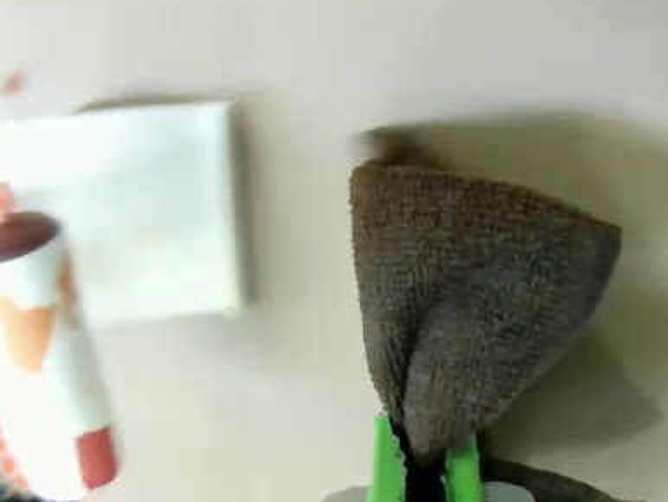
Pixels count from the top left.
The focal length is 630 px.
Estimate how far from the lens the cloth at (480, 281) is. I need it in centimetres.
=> 12.5 centimetres
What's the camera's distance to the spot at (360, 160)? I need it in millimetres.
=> 261 millimetres
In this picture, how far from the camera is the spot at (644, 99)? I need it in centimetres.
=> 18.1 centimetres
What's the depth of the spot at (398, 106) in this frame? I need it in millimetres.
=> 242 millimetres
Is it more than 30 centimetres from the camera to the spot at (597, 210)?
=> no
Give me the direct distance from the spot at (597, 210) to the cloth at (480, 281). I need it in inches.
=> 3.9 inches
